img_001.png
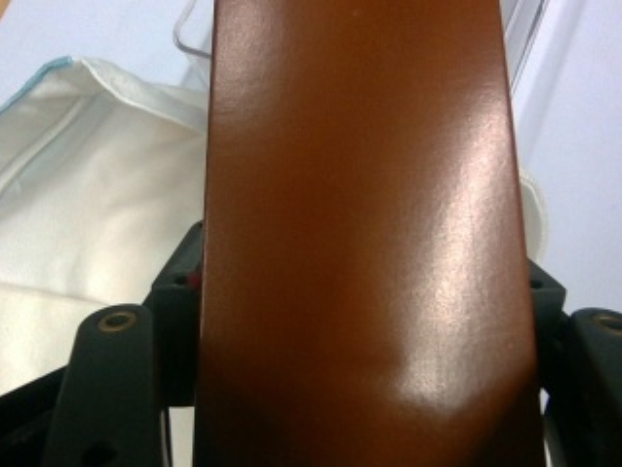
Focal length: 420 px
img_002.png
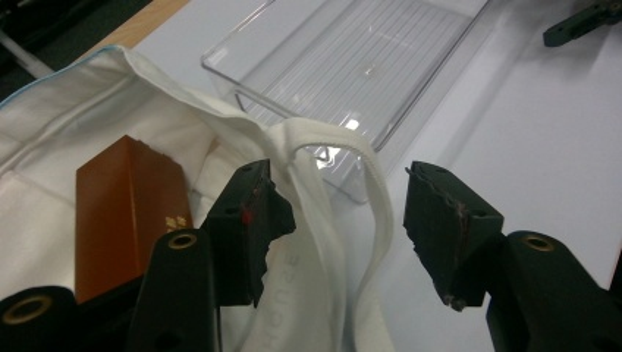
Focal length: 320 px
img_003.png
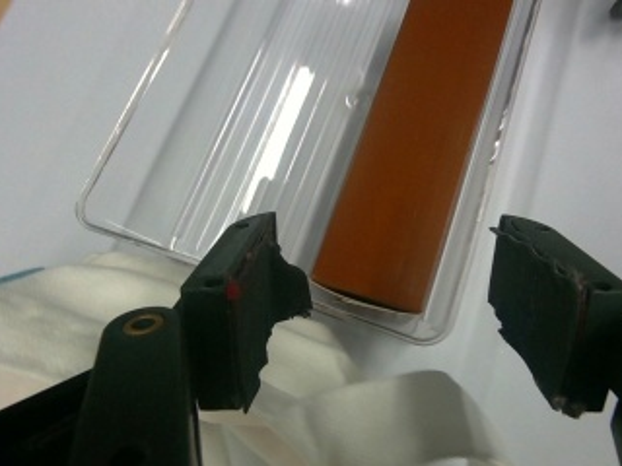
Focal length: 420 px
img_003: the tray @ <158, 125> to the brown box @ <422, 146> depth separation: 9 centimetres
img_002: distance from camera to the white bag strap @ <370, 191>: 16 centimetres
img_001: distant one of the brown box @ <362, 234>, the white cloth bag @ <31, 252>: the white cloth bag
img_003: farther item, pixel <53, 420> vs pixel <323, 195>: pixel <323, 195>
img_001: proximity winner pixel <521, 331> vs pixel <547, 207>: pixel <521, 331>
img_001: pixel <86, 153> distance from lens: 22 centimetres
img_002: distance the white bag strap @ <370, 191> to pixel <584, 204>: 19 centimetres
